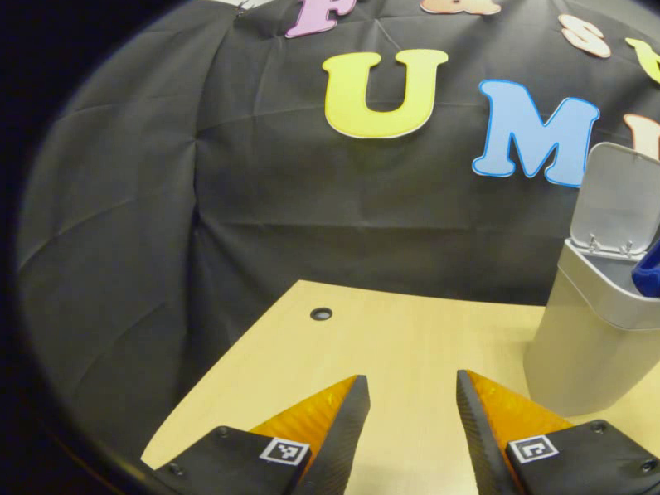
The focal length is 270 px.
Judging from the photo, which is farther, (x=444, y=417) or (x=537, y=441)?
(x=444, y=417)

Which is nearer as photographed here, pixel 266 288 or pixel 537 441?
pixel 537 441

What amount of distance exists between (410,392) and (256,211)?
73.7cm

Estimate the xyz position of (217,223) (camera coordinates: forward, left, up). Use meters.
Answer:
(0.930, 0.426, 0.103)

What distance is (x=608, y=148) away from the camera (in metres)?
0.207

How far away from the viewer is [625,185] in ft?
0.679

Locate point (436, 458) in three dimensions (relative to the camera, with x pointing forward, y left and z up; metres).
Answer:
(0.280, -0.140, -0.397)

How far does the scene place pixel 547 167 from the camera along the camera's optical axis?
511 millimetres

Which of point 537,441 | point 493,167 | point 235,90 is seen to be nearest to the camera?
point 537,441

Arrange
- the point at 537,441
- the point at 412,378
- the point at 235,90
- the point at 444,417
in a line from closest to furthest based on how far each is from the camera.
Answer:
the point at 537,441
the point at 444,417
the point at 412,378
the point at 235,90

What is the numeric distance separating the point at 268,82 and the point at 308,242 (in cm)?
62.2

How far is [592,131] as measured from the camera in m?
0.397

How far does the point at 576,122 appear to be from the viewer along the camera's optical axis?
1.356 ft

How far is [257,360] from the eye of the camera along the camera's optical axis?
557 mm

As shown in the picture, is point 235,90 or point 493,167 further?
point 235,90

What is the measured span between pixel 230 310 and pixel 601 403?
1244mm

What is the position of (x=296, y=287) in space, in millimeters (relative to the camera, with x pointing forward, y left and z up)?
(871, 115, -146)

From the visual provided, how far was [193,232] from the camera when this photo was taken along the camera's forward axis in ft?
3.131

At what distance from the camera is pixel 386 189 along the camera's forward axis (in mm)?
704

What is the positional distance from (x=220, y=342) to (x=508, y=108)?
1.487m

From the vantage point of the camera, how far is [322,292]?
831mm

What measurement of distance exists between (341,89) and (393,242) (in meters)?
0.537

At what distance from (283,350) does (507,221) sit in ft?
2.326
